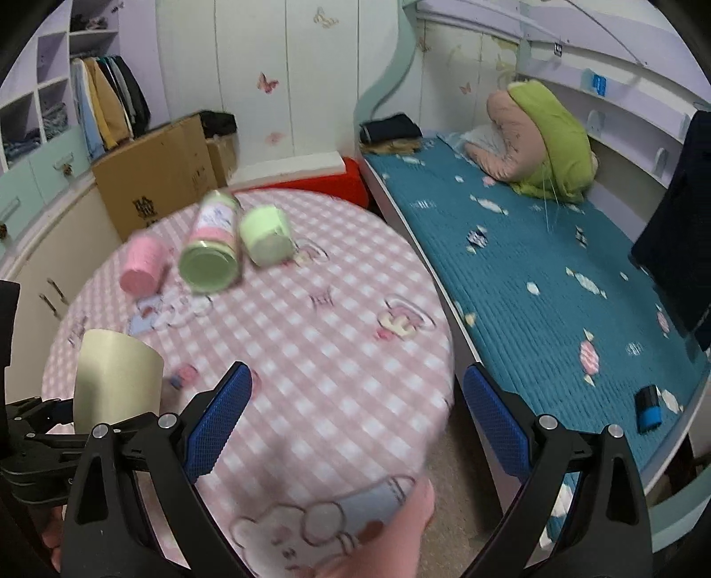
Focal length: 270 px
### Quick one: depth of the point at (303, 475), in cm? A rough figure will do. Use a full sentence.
By my estimate, the point at (303, 475) is 16 cm from the camera.

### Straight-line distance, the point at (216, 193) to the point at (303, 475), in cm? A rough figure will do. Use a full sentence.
The 3D distance between the point at (216, 193) and the point at (303, 475) comes to 35 cm.

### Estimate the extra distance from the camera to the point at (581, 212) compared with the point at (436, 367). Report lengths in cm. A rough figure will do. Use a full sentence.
Seen from the camera, the point at (581, 212) lies further off than the point at (436, 367) by about 76 cm.

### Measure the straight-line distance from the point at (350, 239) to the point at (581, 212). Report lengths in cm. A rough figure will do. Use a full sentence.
The real-world distance between the point at (350, 239) and the point at (581, 212) is approximately 133 cm.

